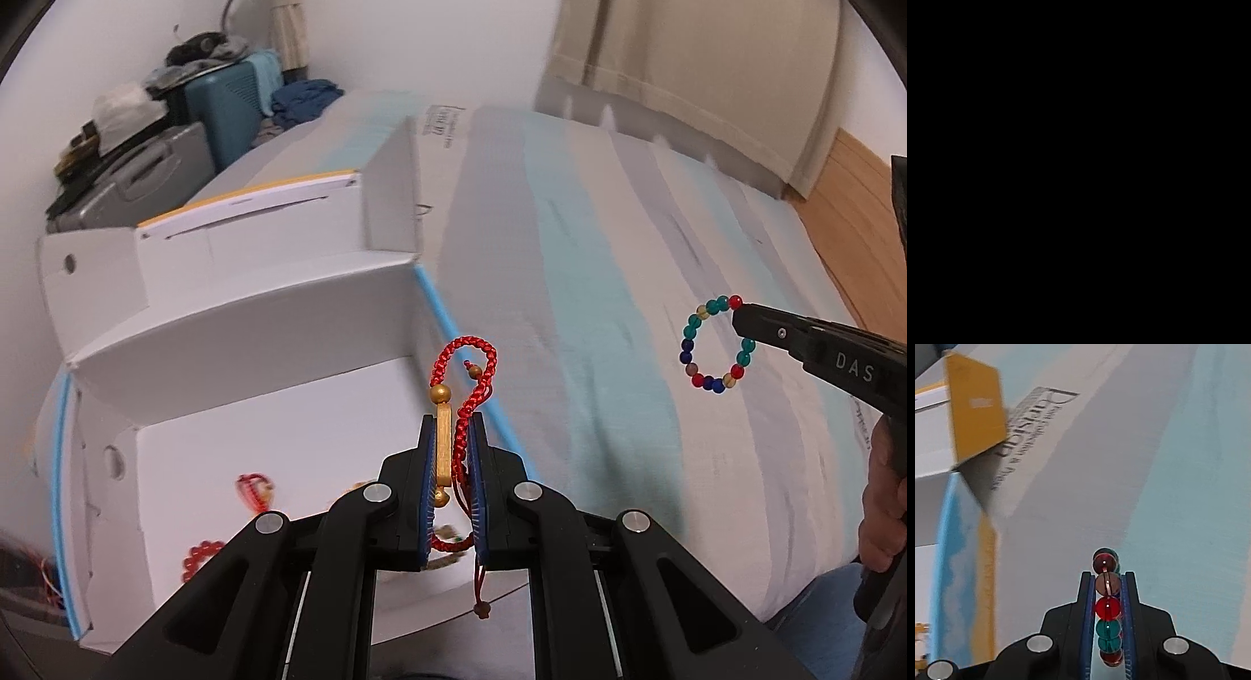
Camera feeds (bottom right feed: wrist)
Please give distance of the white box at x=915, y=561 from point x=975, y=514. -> 139 mm.
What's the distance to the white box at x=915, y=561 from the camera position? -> 391 mm.
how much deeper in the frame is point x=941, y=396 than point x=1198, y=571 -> 168 mm.
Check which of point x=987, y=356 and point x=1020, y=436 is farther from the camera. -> Point x=987, y=356.
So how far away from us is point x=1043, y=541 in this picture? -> 380 mm.
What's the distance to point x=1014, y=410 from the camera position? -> 571 mm.
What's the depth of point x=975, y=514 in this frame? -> 339 mm.
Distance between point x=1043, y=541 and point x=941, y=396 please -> 328 mm.
